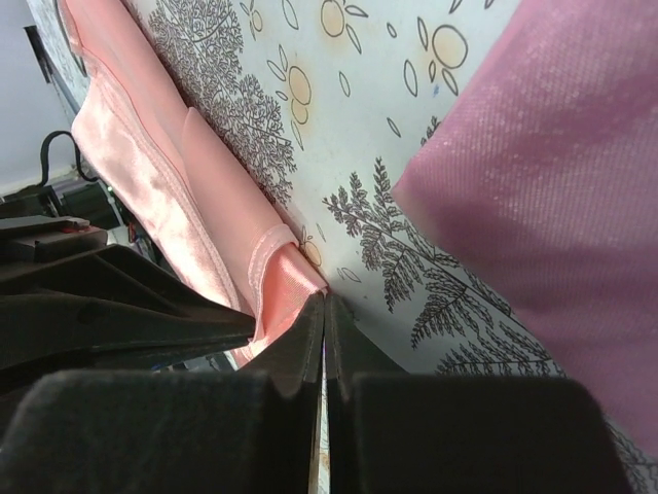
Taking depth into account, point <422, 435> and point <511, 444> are 0.007m apart.
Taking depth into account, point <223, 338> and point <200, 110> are 0.104m apart.
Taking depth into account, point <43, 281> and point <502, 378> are 0.161m apart.
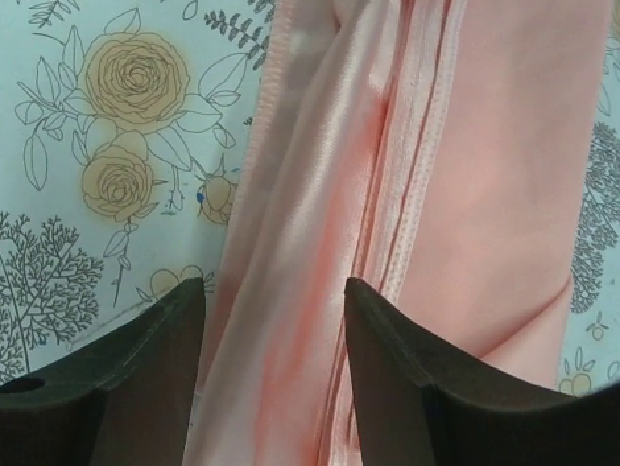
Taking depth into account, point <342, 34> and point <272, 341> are 0.116m apart.
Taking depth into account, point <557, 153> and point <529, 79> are 0.034m apart.
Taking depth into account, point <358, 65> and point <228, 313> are 0.103m apart.
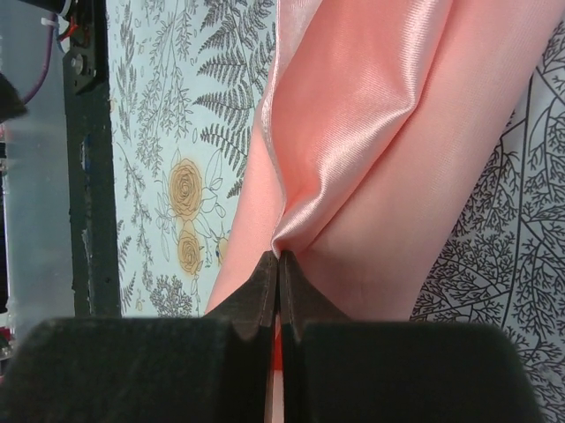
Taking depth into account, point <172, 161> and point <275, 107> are 0.125m apart.
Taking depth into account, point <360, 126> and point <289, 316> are 0.072m apart.
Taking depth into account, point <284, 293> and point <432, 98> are 0.075m apart.
